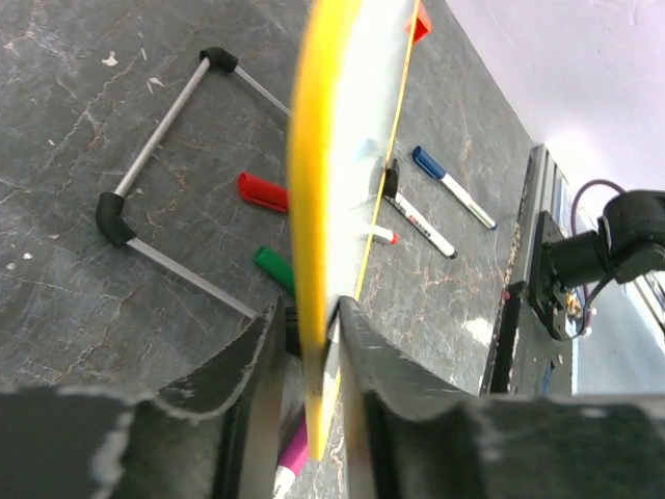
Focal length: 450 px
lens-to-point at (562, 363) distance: 517 mm
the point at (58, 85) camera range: 209 mm
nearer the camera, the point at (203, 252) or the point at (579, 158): the point at (203, 252)
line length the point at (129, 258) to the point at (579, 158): 803 mm
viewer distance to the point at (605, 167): 788 mm
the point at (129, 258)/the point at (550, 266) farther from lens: the point at (550, 266)
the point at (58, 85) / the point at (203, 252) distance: 104 mm
